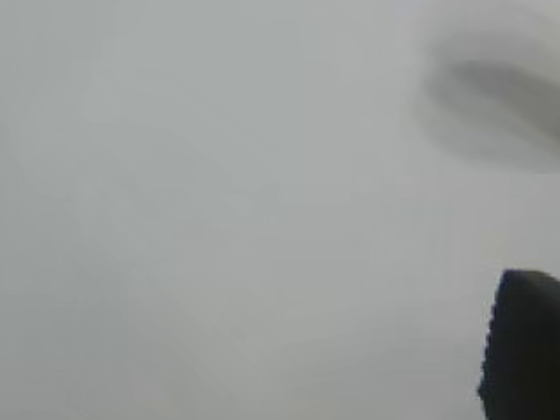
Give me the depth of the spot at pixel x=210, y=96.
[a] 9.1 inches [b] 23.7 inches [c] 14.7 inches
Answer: b
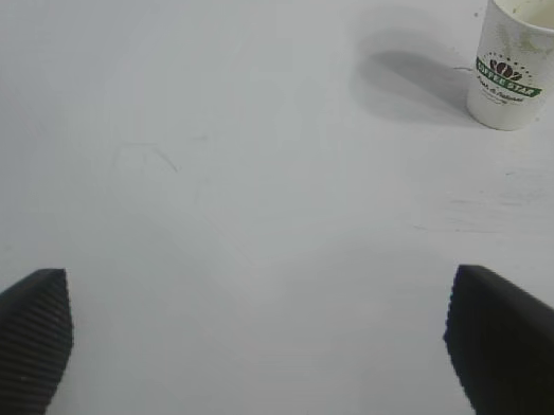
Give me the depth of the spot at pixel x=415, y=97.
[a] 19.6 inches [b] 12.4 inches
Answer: a
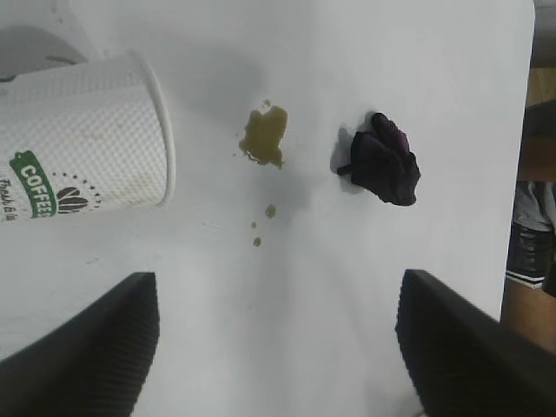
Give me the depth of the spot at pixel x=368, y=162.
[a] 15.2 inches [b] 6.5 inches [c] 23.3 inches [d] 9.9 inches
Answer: a
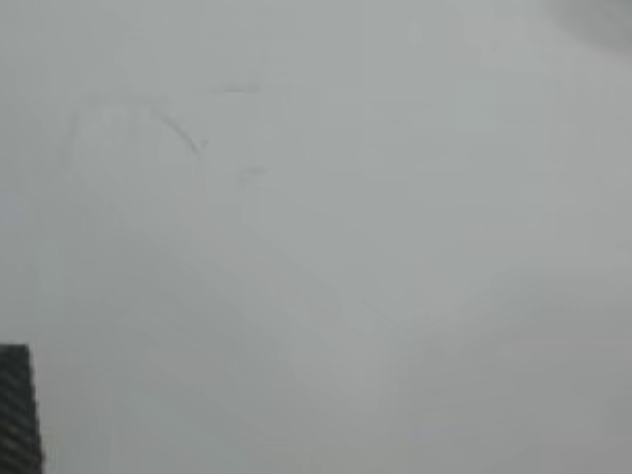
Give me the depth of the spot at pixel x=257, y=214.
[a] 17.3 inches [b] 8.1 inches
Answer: a
